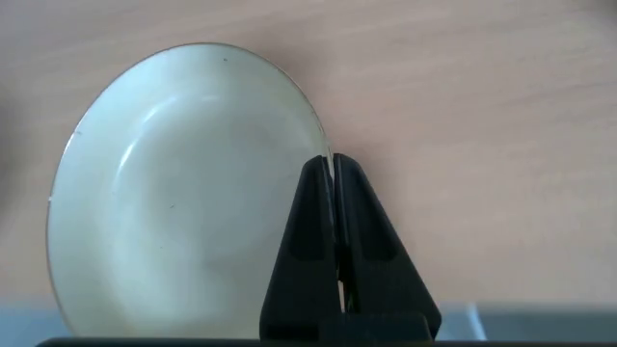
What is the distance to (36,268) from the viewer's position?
0.22m

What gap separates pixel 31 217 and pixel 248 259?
0.20 m

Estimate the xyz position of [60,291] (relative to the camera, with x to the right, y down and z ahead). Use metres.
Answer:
(-0.114, 0.055, 0.146)

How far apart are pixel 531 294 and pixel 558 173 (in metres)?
0.07

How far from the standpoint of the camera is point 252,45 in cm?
24.8

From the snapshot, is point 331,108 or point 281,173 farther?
point 331,108

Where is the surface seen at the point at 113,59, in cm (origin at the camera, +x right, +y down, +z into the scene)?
(-17.2, -10.2, 28.2)

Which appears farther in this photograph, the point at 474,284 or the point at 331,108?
the point at 331,108

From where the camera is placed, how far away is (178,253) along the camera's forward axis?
6.42 inches

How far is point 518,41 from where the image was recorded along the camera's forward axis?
198 mm

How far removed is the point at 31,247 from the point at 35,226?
0.01 metres

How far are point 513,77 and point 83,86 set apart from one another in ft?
1.10

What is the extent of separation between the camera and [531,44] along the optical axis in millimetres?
195

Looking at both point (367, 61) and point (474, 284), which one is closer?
point (474, 284)

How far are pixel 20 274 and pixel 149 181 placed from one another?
5.60 inches

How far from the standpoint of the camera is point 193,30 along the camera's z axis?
271 millimetres

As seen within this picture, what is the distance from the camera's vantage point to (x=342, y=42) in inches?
9.00

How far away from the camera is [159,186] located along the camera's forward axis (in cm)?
17.2

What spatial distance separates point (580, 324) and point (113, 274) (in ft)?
0.73

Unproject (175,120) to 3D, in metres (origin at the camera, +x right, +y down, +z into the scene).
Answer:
(-0.072, -0.029, 0.174)

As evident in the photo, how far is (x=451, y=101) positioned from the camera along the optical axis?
194 millimetres
